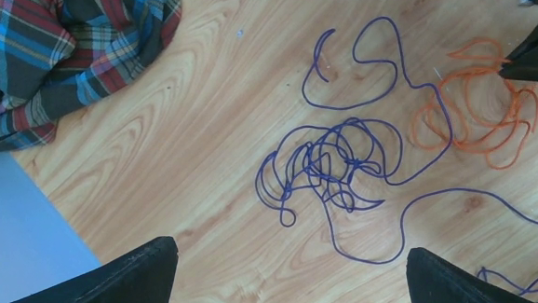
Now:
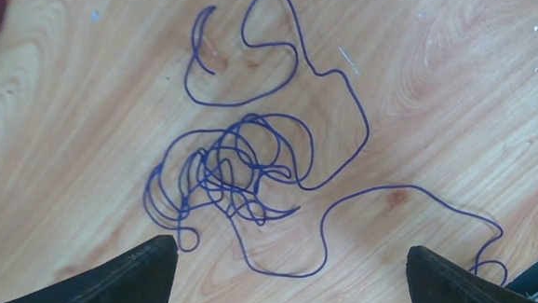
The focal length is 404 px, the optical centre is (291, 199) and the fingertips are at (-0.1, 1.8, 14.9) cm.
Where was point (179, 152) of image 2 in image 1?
[289, 144]
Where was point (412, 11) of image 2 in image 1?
[503, 40]
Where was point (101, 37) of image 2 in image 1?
[242, 50]
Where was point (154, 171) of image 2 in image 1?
[267, 157]
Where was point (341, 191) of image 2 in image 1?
[422, 191]
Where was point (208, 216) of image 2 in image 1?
[306, 200]
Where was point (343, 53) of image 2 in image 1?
[437, 72]
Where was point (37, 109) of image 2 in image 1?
[186, 102]
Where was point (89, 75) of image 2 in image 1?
[228, 78]
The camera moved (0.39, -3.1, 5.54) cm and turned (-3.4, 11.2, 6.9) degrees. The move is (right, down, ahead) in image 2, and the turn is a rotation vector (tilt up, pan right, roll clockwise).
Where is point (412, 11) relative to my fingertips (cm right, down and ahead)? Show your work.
In image 1: (503, 40)
Lens distortion: small, but the parallax is too slight for a reliable depth
Estimated depth ≈ 26.3 cm
Right of the camera = (x - centre x) * depth / focal length = (412 - 291) * 26.3 / 404 = 7.9 cm
Down from the camera = (y - centre y) * depth / focal length = (11 - 199) * 26.3 / 404 = -12.2 cm
Offset = (right, down, depth) - fingertips = (7.9, -12.2, 26.3) - (-0.1, 1.8, 14.9) = (8.0, -14.0, 11.4) cm
Between the fingers? no
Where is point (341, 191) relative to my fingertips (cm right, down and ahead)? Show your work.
In image 1: (422, 191)
Lens distortion: small
Without the rotation = (422, 191) rotated by (3.4, -11.2, -6.9) degrees = (336, 157)
Shift in y = 157 - 191 = -34 px
Pixels from centre = 157 - 199 = -42 px
Depth = (focal length * move down - pixels from centre * move ahead) / shift = (404 * (-3.1) - (-42) * 5.54) / (-34) = (-1252.4 - (-232.68)) / (-34) = -1019.72 / (-34) = 30.0 cm
Right of the camera = (x - centre x) * depth / focal length = (341 - 291) * 30.0 / 404 = 3.7 cm
Down from the camera = (y - centre y) * depth / focal length = (191 - 199) * 30.0 / 404 = -0.6 cm
Offset = (right, down, depth) - fingertips = (3.7, -0.6, 30.0) - (-0.1, 1.8, 14.9) = (3.8, -2.4, 15.1) cm
Between the fingers? no
